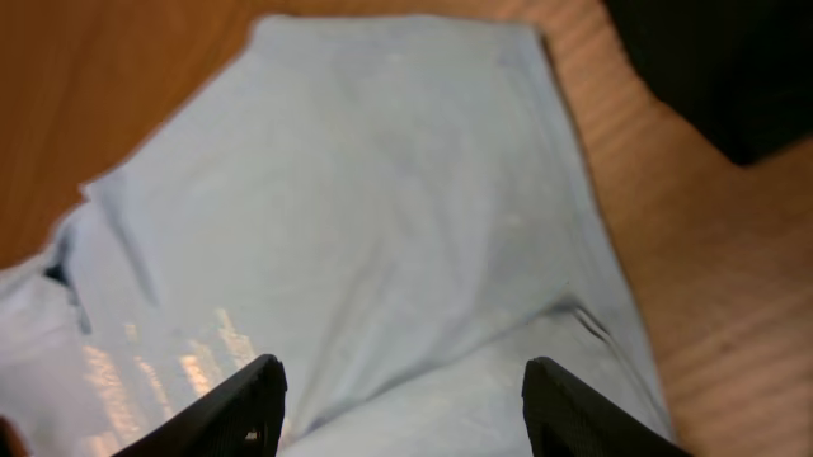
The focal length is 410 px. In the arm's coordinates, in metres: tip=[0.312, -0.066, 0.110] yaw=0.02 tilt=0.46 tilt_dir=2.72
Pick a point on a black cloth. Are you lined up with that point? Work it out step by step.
Black cloth: pixel (720, 51)
Spot straight below the gripper: (503, 247)
Error right in the picture ≈ 0.072 m
Error up in the picture ≈ 0.083 m
Picture right, in the arm's axes = (cos(yaw), sin(yaw)) = (cos(0.02), sin(0.02)) = (1.000, 0.020)
Picture up, in the arm's axes = (-sin(yaw), cos(yaw)) = (-0.020, 1.000)
Move = error right · picture right + error up · picture up = 0.072 · (1.000, 0.020) + 0.083 · (-0.020, 1.000) = (0.070, 0.084) m
New position = tip + move = (0.312, -0.066) + (0.070, 0.084) = (0.382, 0.018) m
Length of the move = √(0.070² + 0.084²) = 0.109 m
Lined up (within 0.02 m)? 0.109 ≥ 0.02, so no
